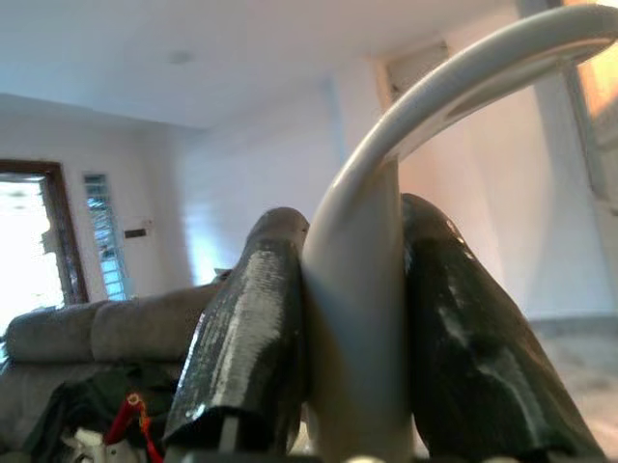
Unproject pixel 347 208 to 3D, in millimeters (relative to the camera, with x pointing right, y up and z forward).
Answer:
(6, 3, 65)

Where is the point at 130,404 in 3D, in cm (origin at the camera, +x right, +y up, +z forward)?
(-38.8, -39.0, 85.5)

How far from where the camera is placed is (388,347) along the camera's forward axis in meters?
0.066

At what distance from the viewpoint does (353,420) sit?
0.069 metres

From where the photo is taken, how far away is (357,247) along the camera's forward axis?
0.065 m

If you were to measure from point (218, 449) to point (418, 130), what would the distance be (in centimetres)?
6.6

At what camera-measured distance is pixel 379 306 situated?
66 mm

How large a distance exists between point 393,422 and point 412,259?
0.029m

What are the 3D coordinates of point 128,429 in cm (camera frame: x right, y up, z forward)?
(-44.1, -50.1, 96.3)

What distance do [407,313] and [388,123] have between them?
0.106 feet

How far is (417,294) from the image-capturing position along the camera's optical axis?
0.215 ft

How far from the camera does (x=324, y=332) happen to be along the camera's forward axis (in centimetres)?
6.8

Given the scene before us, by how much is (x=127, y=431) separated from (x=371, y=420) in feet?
3.643

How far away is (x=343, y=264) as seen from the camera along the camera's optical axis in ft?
0.215

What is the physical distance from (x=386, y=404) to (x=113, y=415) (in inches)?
44.63

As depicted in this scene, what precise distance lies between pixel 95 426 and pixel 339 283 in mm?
1227

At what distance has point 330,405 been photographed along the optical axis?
7.0cm

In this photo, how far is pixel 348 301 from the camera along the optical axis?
66mm
